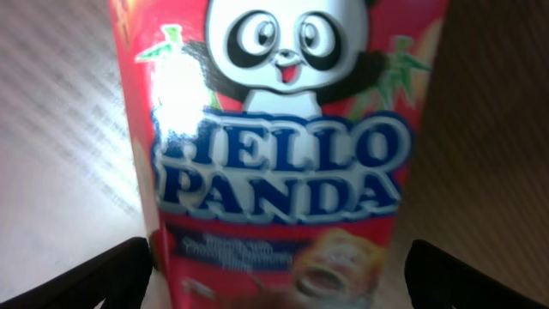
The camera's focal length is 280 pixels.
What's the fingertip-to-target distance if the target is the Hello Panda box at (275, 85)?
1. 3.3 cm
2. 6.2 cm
2. 6.2 cm
